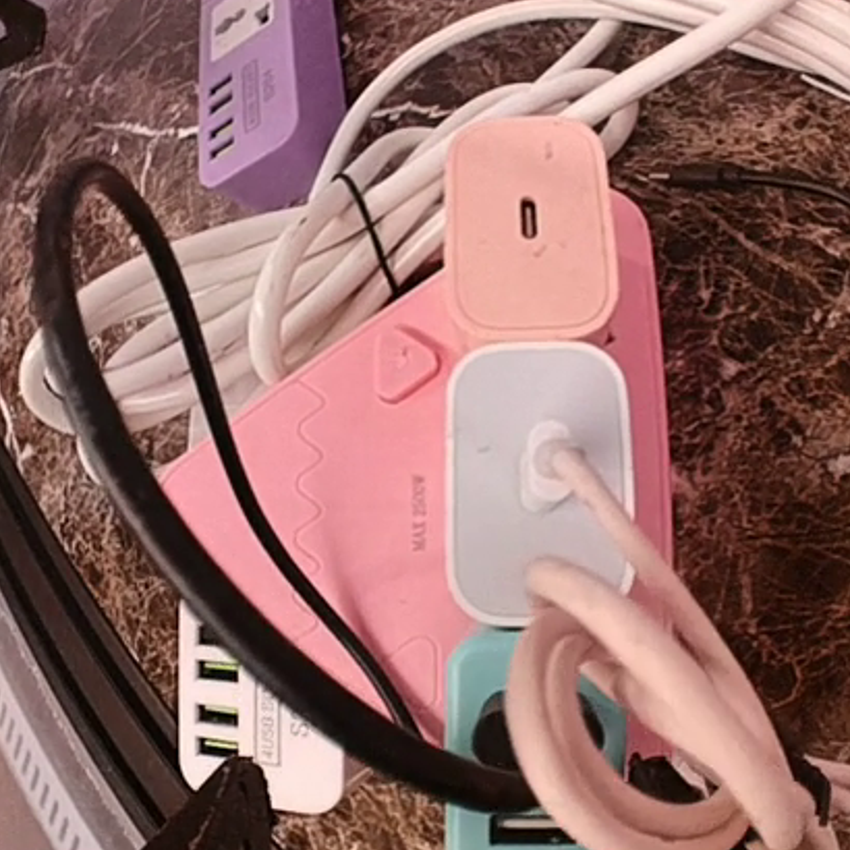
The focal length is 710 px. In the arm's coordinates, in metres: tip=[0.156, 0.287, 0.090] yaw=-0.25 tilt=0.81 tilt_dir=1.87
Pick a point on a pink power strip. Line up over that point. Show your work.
Pink power strip: pixel (343, 444)
Spot straight below the gripper: (448, 795)
Error right in the picture ≈ -0.041 m
Error up in the picture ≈ 0.061 m
Picture right, in the arm's axes = (cos(yaw), sin(yaw)) = (cos(-0.25), sin(-0.25)) = (0.969, -0.247)
Picture up, in the arm's axes = (-sin(yaw), cos(yaw)) = (0.247, 0.969)
Move = error right × picture right + error up × picture up = -0.041 × (0.969, -0.247) + 0.061 × (0.247, 0.969) = (-0.025, 0.069) m
New position = tip + move = (0.156, 0.287) + (-0.025, 0.069) = (0.131, 0.356) m
Length of the move = √((-0.025)² + 0.069²) = 0.073 m
Lined up before moving (within 0.02 m)? 0.073 ≥ 0.02, so no
